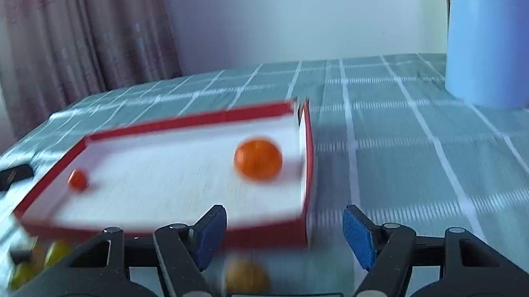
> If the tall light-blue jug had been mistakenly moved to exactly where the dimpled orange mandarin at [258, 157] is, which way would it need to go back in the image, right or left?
right
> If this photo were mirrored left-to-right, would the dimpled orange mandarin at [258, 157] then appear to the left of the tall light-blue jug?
no
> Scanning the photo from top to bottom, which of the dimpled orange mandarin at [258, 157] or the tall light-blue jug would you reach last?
the dimpled orange mandarin
